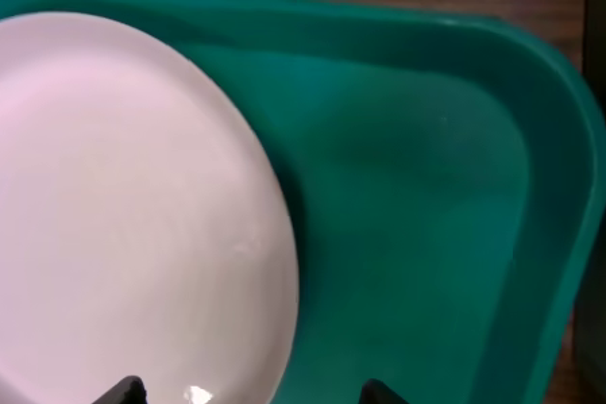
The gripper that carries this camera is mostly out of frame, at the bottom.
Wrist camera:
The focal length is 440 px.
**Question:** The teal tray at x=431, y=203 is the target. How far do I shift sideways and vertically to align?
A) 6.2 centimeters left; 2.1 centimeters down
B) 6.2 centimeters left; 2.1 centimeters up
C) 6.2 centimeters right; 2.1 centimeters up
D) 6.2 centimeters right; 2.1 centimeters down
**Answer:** C

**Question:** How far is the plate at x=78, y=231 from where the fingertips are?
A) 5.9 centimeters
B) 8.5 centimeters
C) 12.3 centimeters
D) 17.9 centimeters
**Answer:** C

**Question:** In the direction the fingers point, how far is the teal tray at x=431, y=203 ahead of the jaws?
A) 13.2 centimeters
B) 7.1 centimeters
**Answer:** B

